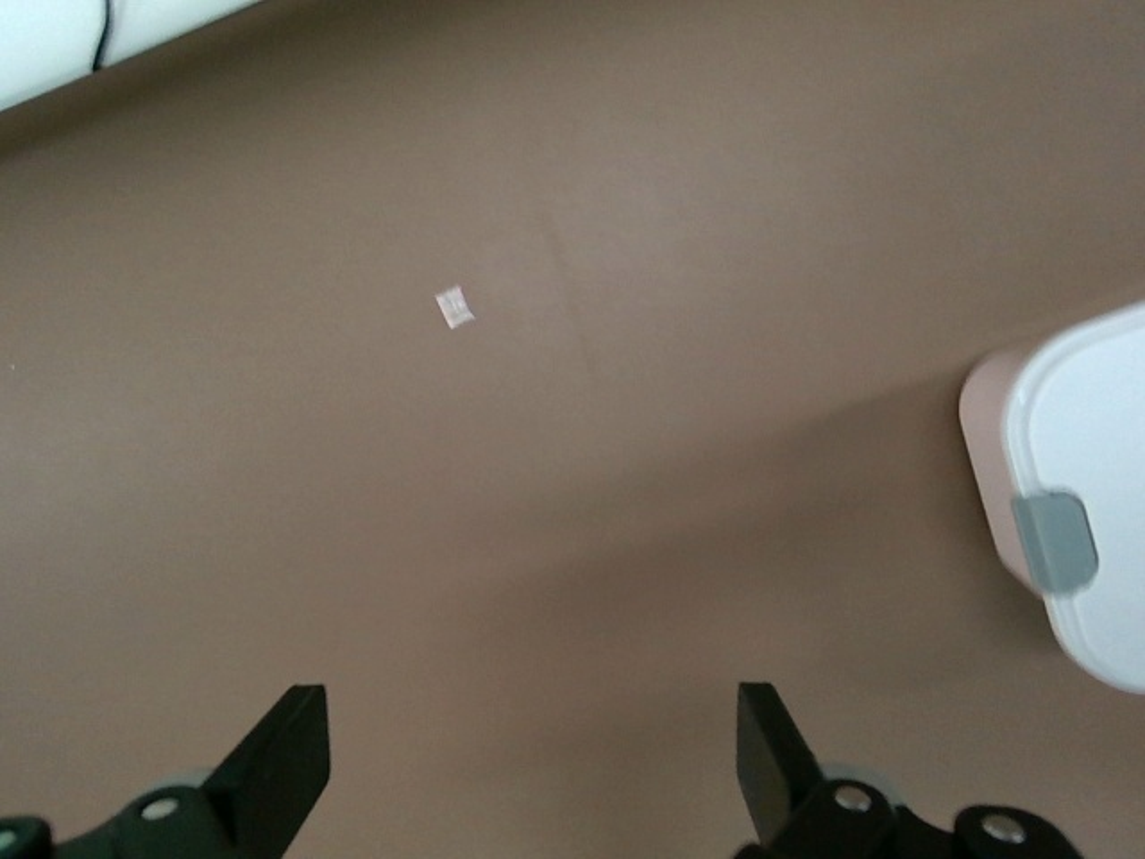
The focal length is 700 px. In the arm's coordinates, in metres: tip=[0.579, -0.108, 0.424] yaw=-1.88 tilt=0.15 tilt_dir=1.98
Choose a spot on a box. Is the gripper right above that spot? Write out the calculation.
Box: at (1092, 448)
Spot straight below the gripper: (623, 417)
Gap right in the picture ≈ 0.285 m
Gap up in the picture ≈ 0.005 m, ignoring height (the point only appears below the landing spot because of the viewpoint)
Picture right, in the arm's axes = (cos(yaw), sin(yaw)) = (cos(-1.88), sin(-1.88)) = (-0.304, -0.953)
Picture up, in the arm's axes = (-sin(yaw), cos(yaw)) = (0.953, -0.304)
Move = gap right * picture right + gap up * picture up = 0.285 * (-0.304, -0.953) + 0.005 * (0.953, -0.304) = (-0.082, -0.273) m
Goal = tip + move = (0.579, -0.108) + (-0.082, -0.273) = (0.497, -0.381) m
Length of the move = sqrt((-0.082)^2 + (-0.273)^2) = 0.285 m
Lined up (within 0.02 m)? 0.285 >= 0.02, so no
